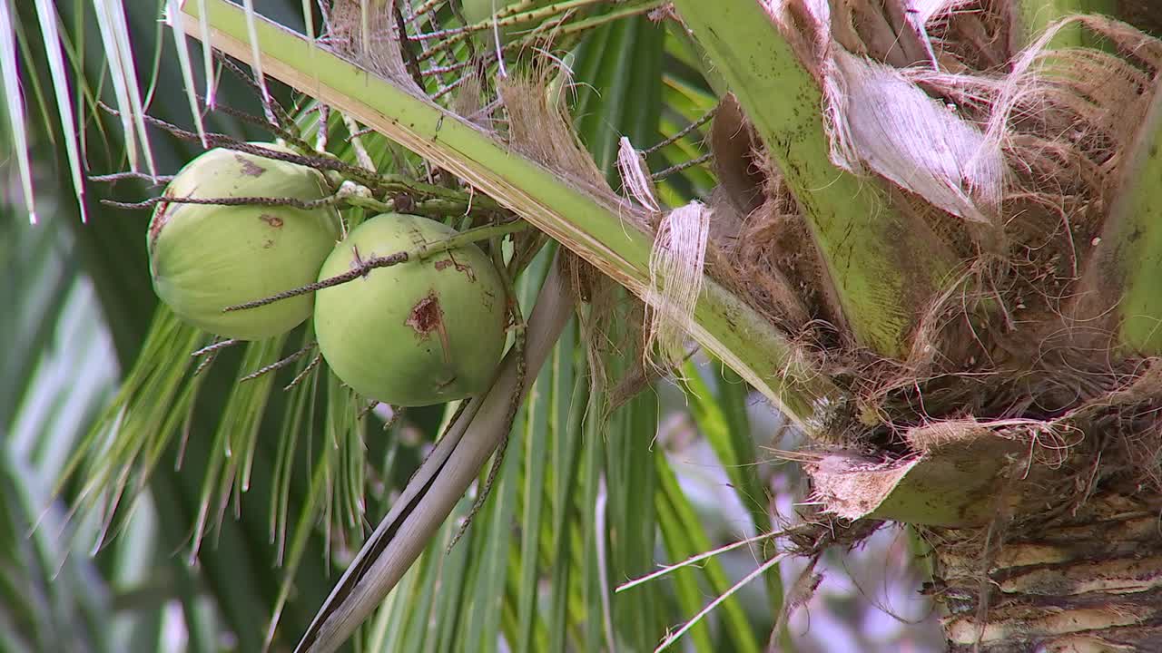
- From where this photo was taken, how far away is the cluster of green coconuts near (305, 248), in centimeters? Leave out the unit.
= 168.0
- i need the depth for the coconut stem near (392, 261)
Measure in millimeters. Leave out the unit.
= 1610
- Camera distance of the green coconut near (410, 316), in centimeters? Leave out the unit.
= 163.1
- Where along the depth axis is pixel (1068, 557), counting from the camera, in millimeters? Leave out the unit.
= 1605
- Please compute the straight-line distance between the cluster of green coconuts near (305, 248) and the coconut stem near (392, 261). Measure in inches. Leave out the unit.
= 4.8
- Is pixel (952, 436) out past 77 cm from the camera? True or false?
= True.
